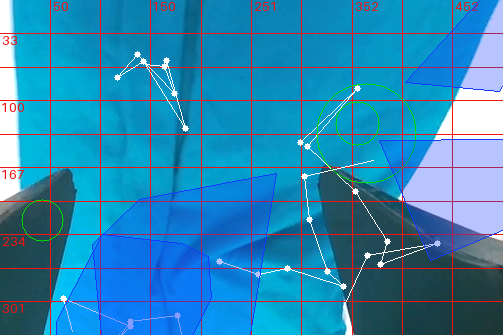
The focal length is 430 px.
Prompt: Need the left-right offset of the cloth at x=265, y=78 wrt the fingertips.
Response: right 3.4 centimeters

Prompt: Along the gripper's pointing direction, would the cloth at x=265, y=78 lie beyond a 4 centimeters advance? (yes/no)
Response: yes

